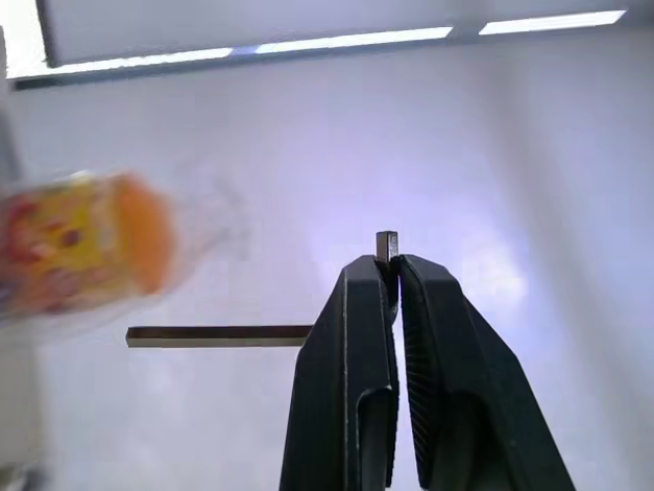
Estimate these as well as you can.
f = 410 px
Query: Tell me: the loose hex key @ (220, 335) or the spot at (441, 324), which is nearer the camera? Tell me briefly.
Result: Going with the spot at (441, 324).
Query: Which is farther away in this picture, the spot at (150, 336) or the spot at (413, 365)? Answer in a sentence.
Result: The spot at (150, 336) is further away.
Query: Tell me whether the spot at (346, 334) is closer to the camera than the spot at (457, 61).
Result: Yes.
Query: From where this photo was taken, how far away is the spot at (340, 287)? Use mm. No need to be exact. Tell me briefly.
Result: Close to 83 mm.
